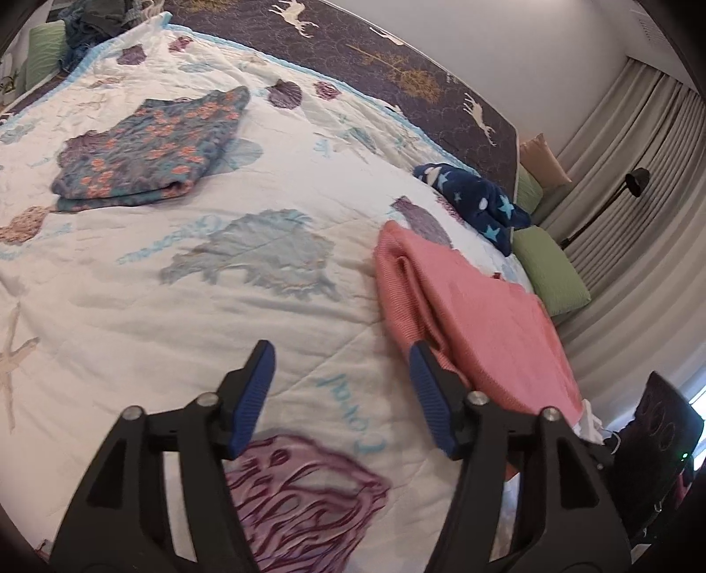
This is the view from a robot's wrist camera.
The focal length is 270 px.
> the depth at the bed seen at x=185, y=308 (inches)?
5.6 in.
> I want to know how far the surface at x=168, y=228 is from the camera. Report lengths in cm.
18.2 cm.
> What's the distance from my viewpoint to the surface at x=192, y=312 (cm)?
14.2 cm.
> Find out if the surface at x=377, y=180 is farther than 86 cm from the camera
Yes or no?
No.
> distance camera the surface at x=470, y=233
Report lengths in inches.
19.1 in.
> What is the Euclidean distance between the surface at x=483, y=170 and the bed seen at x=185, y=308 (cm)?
124.3 cm.
